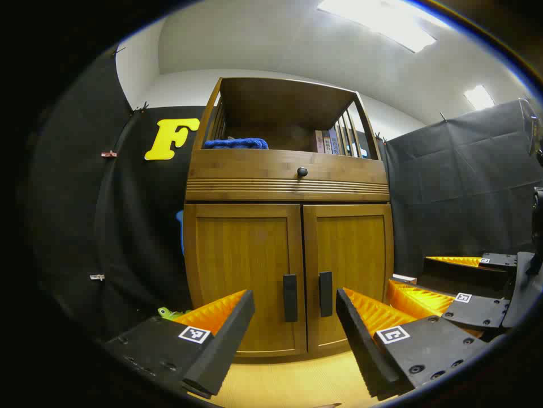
[request] Of the round knob at (302, 171) and the blue cloth at (236, 144), which one is farther from the camera?
[reply] The blue cloth, it's more distant.
[request] How distant is the blue cloth at (236, 144) from the spot at pixel (256, 292)? A rough figure will do.
[reply] 450 millimetres or so.
[request] Checking: how far is the spot at pixel (275, 241) from the round knob at (302, 171)? A rough figure will do.
[reply] Approximately 199 millimetres.
[request] How much distance separates the camera from the spot at pixel (181, 188)? A rough figure will do.
[reply] It's roughly 824 millimetres from the lens.
[request] The spot at pixel (285, 193) is how far from the camera? A rough figure will do.
[reply] Close to 426 millimetres.
[request] Judging by depth only, is the spot at pixel (256, 292) nearer to the viewer than the spot at pixel (349, 164)? (Y/N)
[reply] Y
